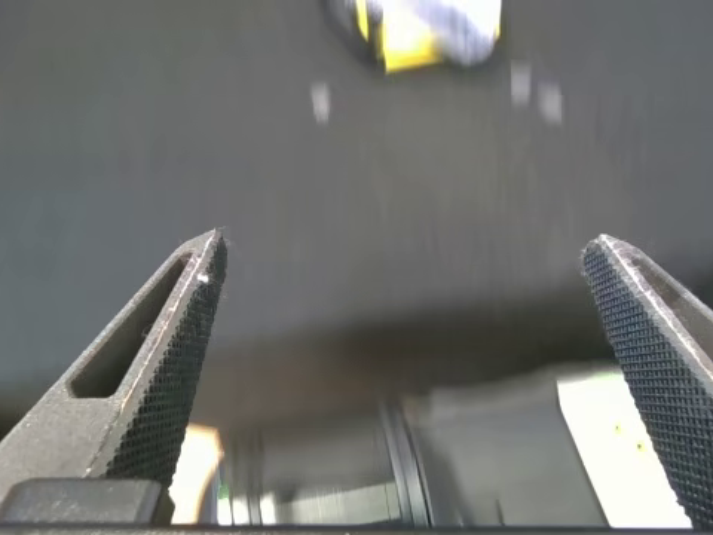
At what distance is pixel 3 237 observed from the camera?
1.326 feet

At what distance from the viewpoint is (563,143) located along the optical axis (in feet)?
1.505

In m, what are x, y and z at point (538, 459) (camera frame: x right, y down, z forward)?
(0.115, 0.122, 0.301)

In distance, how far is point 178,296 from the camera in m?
0.093

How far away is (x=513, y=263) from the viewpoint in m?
0.399

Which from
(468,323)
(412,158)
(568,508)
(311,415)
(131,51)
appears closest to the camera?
(568,508)

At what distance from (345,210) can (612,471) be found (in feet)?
0.904

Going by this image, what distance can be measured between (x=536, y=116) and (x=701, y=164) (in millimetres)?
160

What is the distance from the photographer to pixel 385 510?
289 mm

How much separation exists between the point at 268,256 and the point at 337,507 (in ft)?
0.650

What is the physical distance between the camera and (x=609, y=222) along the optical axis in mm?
418

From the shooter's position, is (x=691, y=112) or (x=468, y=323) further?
(x=691, y=112)

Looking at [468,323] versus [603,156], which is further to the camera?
[603,156]

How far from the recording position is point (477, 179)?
438 mm

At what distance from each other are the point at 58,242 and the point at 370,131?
0.956ft

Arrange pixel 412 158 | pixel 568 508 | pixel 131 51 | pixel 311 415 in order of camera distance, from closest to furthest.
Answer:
pixel 568 508
pixel 311 415
pixel 412 158
pixel 131 51

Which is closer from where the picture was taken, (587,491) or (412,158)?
(587,491)

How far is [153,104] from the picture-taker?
476 mm

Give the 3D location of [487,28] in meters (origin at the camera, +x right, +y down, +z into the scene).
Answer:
(0.126, -0.227, 0.453)

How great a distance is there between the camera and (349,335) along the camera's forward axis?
371mm

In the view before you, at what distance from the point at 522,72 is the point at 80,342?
1.592 ft

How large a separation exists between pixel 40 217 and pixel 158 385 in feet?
1.362

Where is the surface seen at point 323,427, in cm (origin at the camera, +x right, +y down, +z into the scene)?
(-2.3, 11.0, 33.1)
